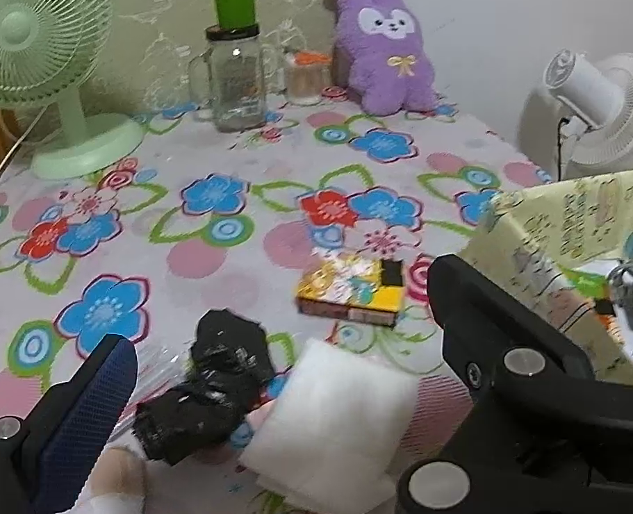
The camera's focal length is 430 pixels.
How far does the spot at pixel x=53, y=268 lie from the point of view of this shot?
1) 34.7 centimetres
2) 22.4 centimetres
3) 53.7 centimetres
1
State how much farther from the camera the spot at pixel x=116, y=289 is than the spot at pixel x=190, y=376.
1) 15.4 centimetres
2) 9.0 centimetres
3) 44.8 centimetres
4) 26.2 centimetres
2
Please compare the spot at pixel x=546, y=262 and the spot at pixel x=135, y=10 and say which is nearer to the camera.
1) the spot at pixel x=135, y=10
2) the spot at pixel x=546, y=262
2
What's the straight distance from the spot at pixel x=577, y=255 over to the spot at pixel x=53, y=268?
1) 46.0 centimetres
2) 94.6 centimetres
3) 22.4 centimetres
1
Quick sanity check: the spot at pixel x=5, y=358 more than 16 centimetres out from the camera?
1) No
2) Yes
2
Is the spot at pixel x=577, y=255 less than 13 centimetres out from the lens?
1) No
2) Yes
1
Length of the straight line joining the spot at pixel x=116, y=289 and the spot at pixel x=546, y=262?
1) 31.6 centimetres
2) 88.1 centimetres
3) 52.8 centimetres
1
